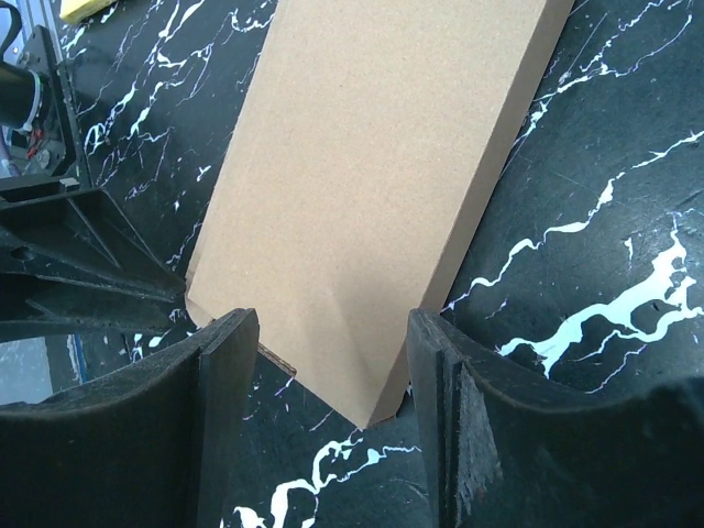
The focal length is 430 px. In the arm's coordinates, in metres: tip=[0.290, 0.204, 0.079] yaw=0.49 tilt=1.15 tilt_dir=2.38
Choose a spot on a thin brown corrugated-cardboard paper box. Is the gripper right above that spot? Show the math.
Thin brown corrugated-cardboard paper box: pixel (385, 109)
Where the gripper would land: (377, 320)
Gap right in the image ≈ 0.008 m
Gap up in the image ≈ 0.087 m
Image right, in the arm's axes = (cos(yaw), sin(yaw)) = (cos(0.49), sin(0.49)) = (0.882, 0.471)
Image up, in the arm's axes = (-sin(yaw), cos(yaw)) = (-0.471, 0.882)
Move = gap right × image right + gap up × image up = 0.008 × (0.882, 0.471) + 0.087 × (-0.471, 0.882) = (-0.034, 0.081) m
New position = tip + move = (0.290, 0.204) + (-0.034, 0.081) = (0.256, 0.285) m
Distance to move = √((-0.034)² + 0.081²) = 0.088 m
Lined up (within 0.02 m)? 0.088 ≥ 0.02, so no
